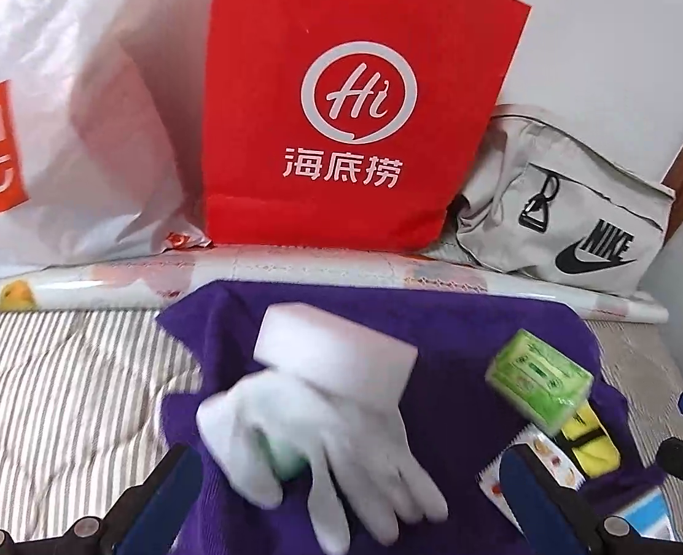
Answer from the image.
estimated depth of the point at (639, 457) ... 21.6 cm
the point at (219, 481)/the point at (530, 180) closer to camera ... The point at (219, 481)
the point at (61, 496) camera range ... 15.7 cm
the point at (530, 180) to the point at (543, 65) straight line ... 17.0 cm
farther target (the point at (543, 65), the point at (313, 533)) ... The point at (543, 65)
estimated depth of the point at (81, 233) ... 23.3 cm
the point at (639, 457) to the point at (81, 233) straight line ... 48.2 cm
